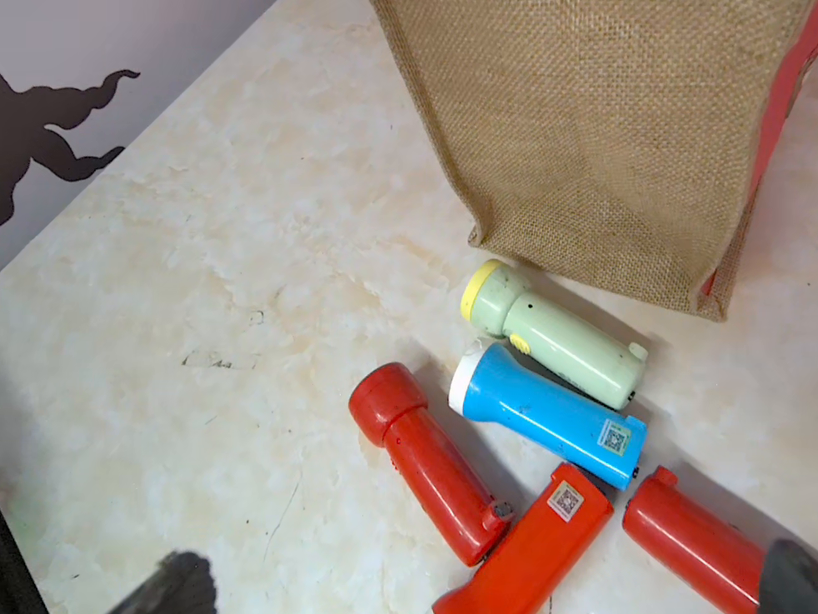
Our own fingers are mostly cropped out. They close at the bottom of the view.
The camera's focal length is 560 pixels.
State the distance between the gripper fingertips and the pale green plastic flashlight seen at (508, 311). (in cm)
26.9 centimeters
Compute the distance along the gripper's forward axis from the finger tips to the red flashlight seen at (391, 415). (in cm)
20.9 centimeters
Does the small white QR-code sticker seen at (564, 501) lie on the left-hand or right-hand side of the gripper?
right
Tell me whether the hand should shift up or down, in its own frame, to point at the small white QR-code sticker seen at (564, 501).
down
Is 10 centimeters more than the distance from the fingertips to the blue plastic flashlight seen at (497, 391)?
no
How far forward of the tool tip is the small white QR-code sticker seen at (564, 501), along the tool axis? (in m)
0.161 meters
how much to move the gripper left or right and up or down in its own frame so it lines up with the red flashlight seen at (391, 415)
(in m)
left 0.060 meters / down 0.147 meters
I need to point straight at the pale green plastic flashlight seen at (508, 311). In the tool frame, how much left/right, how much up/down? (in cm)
right 1.2 centimeters / down 10.0 centimeters
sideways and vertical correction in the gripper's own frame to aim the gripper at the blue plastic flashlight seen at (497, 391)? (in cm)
right 0.5 centimeters / down 12.7 centimeters
